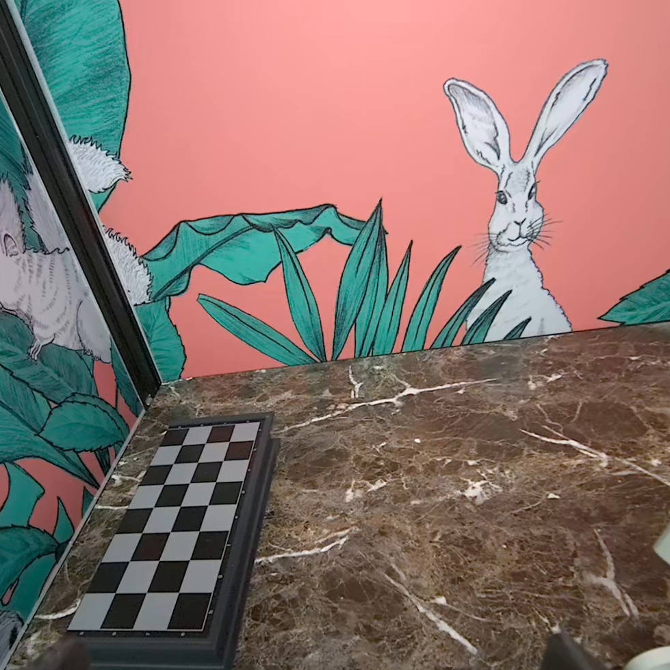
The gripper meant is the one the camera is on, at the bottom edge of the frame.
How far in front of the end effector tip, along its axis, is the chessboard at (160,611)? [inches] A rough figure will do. About 7 inches
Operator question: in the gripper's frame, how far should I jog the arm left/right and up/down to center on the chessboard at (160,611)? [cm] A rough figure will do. 11 centimetres left; 20 centimetres down
